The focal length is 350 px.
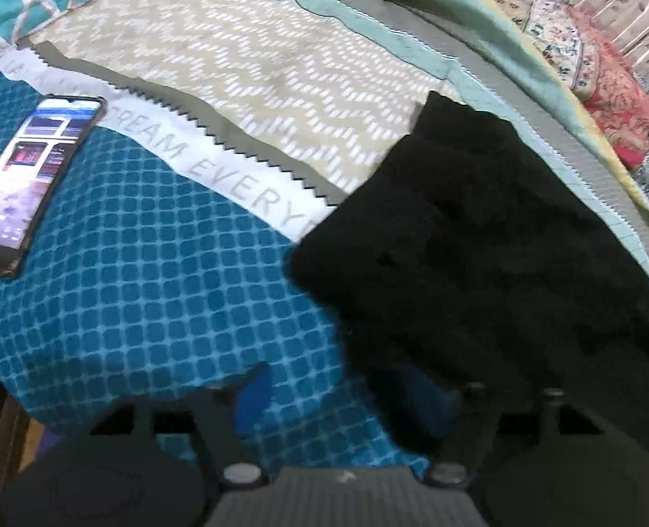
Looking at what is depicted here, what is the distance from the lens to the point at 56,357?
5.37 inches

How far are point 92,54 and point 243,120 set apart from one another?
19.5 centimetres

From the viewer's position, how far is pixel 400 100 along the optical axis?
0.33 meters

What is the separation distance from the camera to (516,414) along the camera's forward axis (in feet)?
0.24

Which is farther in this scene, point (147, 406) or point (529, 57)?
point (529, 57)

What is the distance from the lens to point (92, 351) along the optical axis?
14.5 centimetres

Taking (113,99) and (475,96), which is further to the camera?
(475,96)

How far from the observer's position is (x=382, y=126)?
290 millimetres

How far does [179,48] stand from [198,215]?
20.4 centimetres

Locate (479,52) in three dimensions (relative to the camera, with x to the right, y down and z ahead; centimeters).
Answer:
(25.5, -36.6, 47.4)

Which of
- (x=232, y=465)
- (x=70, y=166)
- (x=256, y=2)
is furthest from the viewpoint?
(x=256, y=2)

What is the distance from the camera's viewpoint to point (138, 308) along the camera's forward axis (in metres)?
0.16

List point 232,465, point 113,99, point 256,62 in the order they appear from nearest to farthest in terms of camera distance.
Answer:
1. point 232,465
2. point 113,99
3. point 256,62

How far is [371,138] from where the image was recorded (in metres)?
0.28

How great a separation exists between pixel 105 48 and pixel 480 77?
0.49 meters

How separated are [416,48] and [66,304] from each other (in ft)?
1.62

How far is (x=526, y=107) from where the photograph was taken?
0.46 metres

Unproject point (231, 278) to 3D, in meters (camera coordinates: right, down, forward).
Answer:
(-0.052, 0.008, 0.190)

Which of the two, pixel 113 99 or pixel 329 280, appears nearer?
pixel 329 280

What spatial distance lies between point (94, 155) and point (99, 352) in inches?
5.43

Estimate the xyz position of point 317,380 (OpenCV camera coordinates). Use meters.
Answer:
(-0.004, 0.061, 0.177)

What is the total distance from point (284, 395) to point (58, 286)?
0.459 feet

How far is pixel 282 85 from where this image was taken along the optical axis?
27.5 cm
